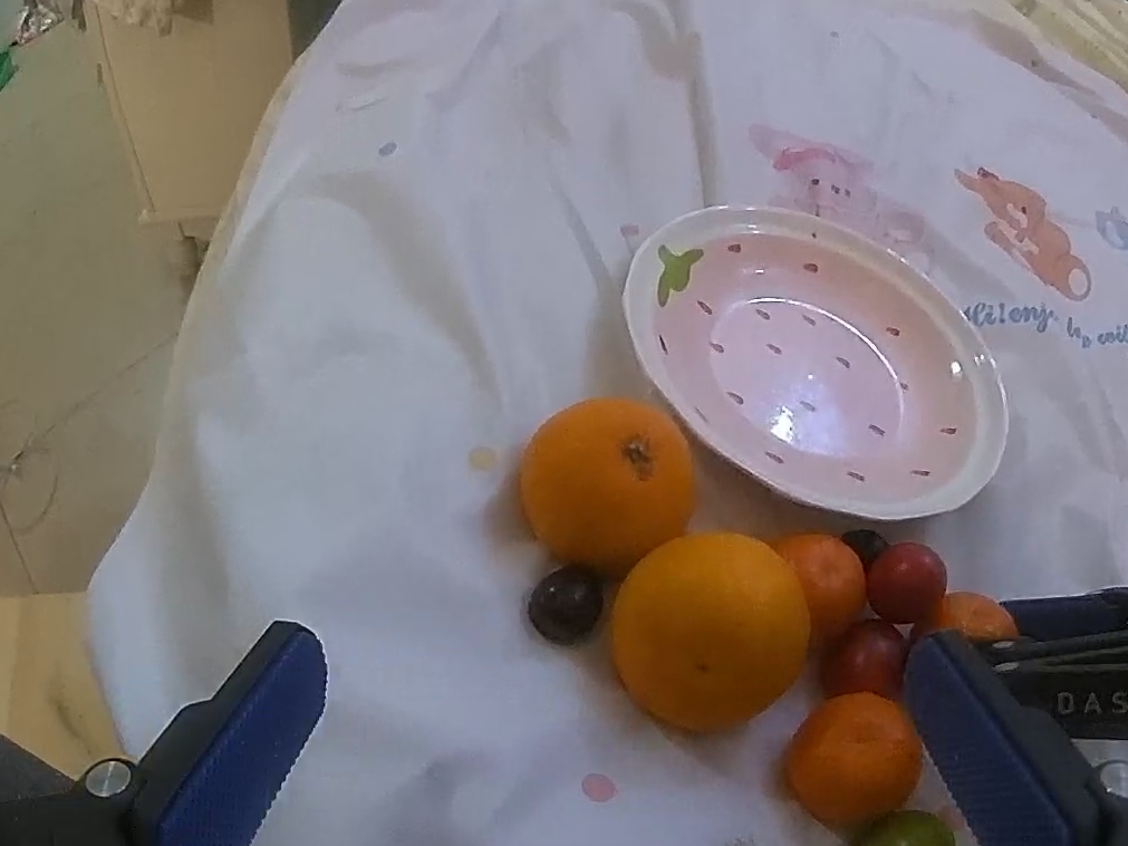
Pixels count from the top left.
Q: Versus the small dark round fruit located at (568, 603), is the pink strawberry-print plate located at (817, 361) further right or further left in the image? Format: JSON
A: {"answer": "right"}
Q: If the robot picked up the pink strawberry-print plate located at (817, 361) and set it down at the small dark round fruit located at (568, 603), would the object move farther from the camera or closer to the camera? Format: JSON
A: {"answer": "closer"}
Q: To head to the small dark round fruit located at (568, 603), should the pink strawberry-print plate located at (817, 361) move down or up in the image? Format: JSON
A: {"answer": "down"}
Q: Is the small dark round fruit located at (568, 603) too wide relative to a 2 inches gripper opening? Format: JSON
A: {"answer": false}
